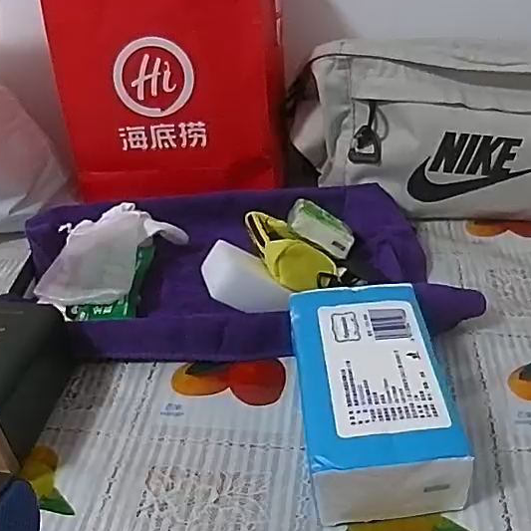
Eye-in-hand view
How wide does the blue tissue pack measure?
8.5 centimetres
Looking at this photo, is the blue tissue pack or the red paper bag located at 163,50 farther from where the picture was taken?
the red paper bag
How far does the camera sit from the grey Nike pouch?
57.0 centimetres
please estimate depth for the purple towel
44.3 centimetres
